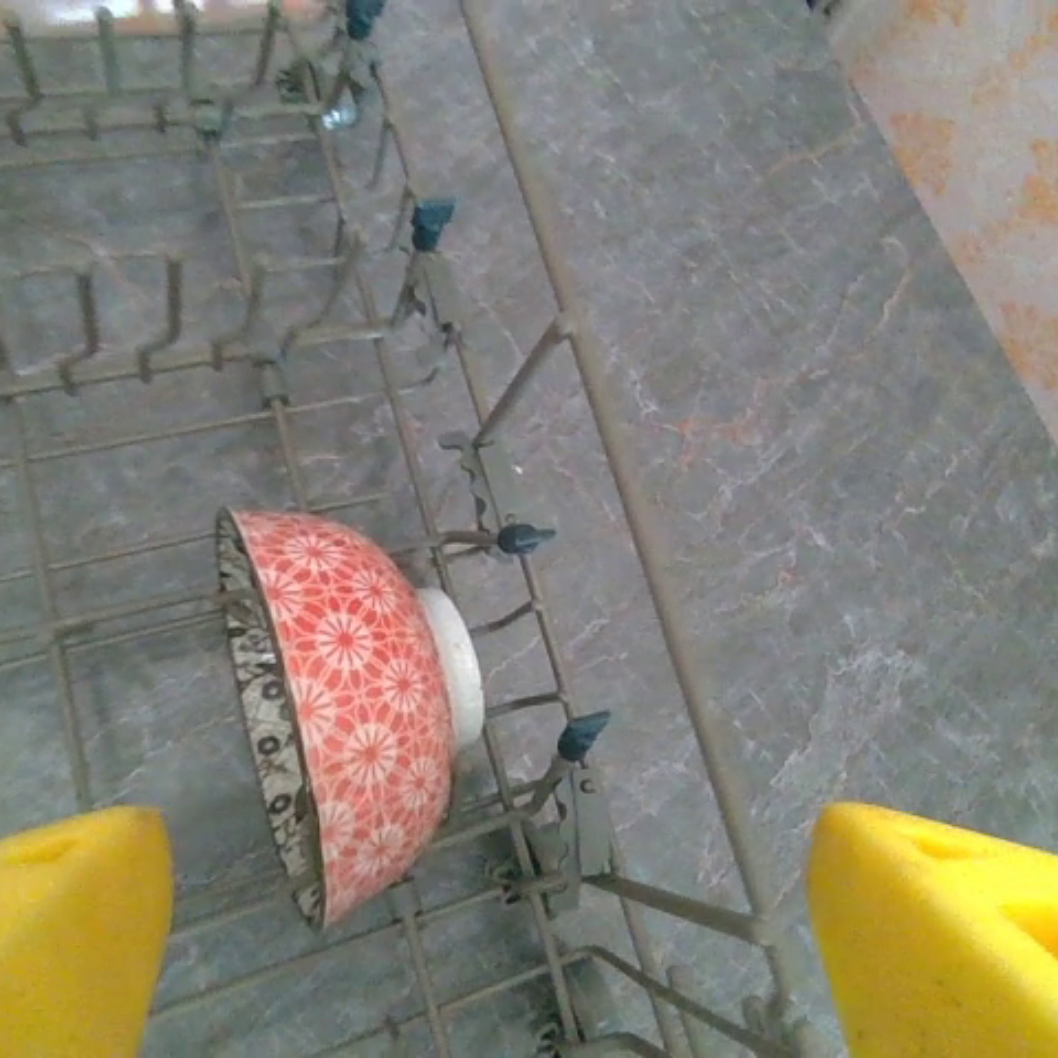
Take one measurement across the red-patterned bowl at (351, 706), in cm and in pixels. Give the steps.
Real span ≈ 9.3 cm
Opposite edges: (323, 520), (400, 877)
Span in pixels = √((400 - 323)² + (877 - 520)²) = 365 px
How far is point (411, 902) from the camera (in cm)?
31.4
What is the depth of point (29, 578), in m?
0.315
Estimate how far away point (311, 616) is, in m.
0.198
